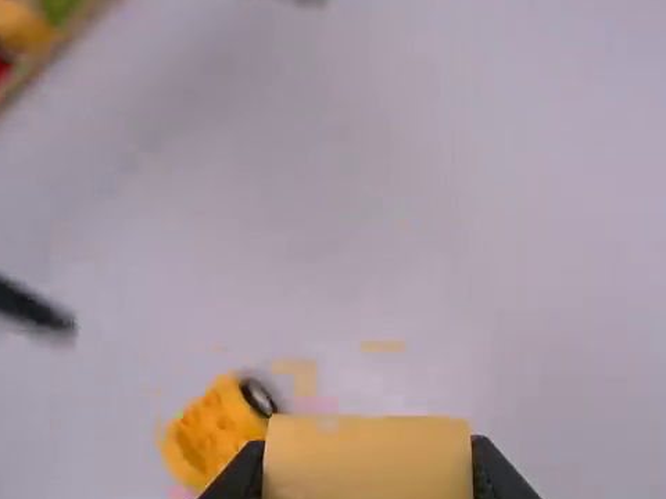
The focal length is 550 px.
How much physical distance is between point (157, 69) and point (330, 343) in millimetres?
227

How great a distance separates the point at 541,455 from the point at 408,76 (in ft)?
0.73

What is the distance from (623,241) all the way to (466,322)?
0.295 feet

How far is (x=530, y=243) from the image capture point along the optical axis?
0.931 feet

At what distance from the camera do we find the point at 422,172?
310mm

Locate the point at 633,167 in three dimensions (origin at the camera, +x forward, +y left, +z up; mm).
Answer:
(277, -158, 43)

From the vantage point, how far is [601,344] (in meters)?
0.26

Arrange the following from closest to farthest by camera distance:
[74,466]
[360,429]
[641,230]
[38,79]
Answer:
1. [360,429]
2. [641,230]
3. [74,466]
4. [38,79]

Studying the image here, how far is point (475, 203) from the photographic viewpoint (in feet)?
0.97

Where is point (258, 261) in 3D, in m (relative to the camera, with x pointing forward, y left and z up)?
(0.328, 0.044, -0.007)

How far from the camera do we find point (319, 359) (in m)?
0.30

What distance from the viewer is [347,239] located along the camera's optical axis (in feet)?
1.03

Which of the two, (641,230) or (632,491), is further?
(641,230)

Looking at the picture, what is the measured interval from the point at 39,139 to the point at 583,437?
0.40 m

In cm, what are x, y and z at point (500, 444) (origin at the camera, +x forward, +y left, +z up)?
(26.5, -8.4, -9.8)

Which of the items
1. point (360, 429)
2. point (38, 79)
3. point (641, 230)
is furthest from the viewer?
point (38, 79)

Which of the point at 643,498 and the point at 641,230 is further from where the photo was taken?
the point at 641,230

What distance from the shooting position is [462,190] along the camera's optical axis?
30.1 centimetres

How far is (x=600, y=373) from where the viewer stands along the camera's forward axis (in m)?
0.26

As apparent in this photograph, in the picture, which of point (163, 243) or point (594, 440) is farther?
point (163, 243)

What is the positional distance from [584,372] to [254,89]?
0.26 m

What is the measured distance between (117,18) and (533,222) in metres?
0.33

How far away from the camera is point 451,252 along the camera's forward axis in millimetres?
295
